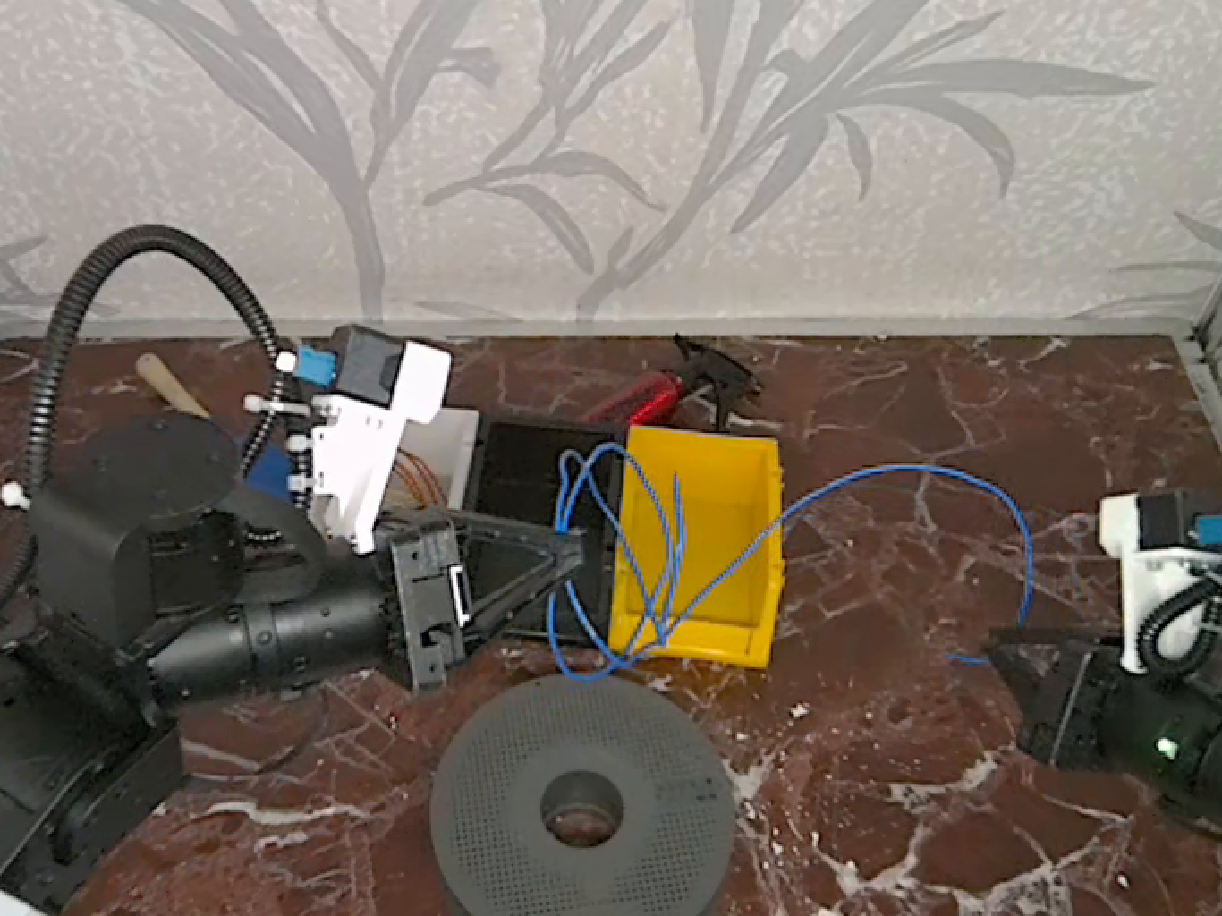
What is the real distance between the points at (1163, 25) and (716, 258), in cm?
40.8
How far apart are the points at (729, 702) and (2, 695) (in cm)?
63.5
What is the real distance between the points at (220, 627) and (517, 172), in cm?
71.8
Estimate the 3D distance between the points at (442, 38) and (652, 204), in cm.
24.5
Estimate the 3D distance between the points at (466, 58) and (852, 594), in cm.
53.4
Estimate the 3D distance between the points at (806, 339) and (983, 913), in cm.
53.8
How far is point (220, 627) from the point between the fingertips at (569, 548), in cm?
16.4
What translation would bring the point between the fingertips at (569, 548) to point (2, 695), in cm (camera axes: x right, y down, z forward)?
-20.4, 4.2, -12.9
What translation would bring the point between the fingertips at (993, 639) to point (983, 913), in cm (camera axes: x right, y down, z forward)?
4.2, 20.7, 14.2
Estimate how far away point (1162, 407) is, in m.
1.193
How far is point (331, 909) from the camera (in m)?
0.894
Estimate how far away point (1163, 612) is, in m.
0.635
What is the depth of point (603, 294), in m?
1.252
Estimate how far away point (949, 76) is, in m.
1.076
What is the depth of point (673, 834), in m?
0.853
